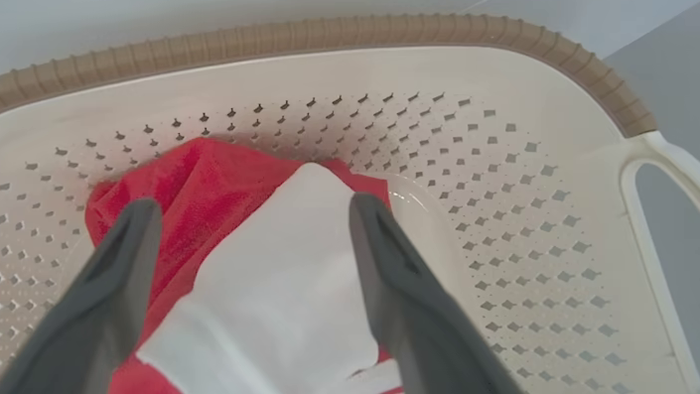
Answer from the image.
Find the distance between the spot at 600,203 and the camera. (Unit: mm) roughly 201 mm
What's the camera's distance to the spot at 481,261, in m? roughly 0.260 m
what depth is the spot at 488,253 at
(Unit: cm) roughly 25.5 cm
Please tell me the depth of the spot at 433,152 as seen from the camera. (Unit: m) roughly 0.249 m
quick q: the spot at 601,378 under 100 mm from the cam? no
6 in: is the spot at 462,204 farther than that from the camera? yes
